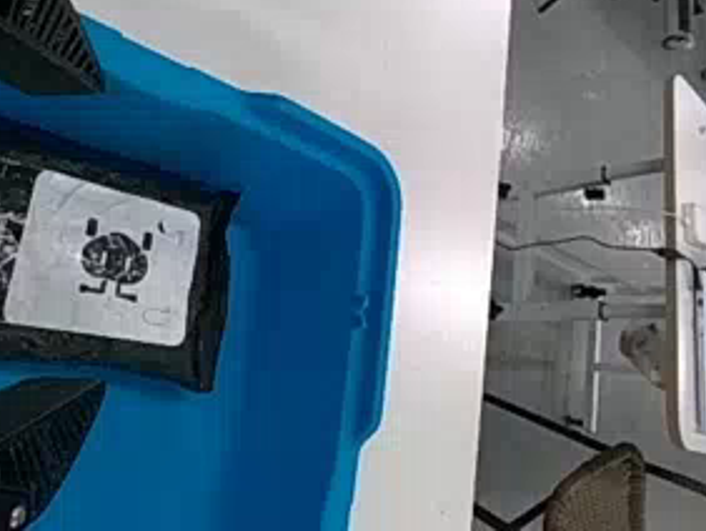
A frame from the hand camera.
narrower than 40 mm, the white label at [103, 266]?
No.
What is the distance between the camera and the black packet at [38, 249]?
190 mm.
